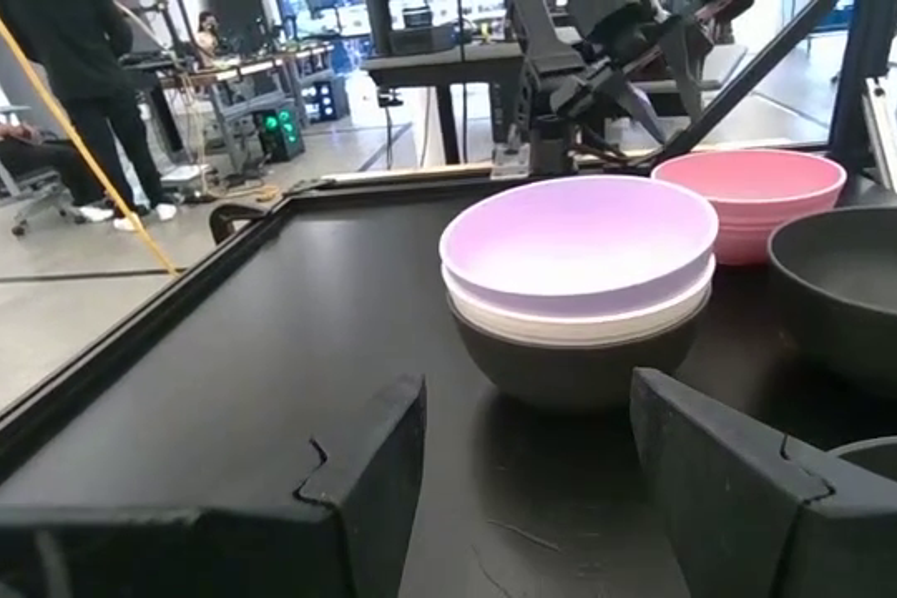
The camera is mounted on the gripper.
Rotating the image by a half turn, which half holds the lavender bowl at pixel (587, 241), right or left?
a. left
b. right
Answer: a
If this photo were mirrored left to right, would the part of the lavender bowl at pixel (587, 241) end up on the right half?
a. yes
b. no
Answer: b
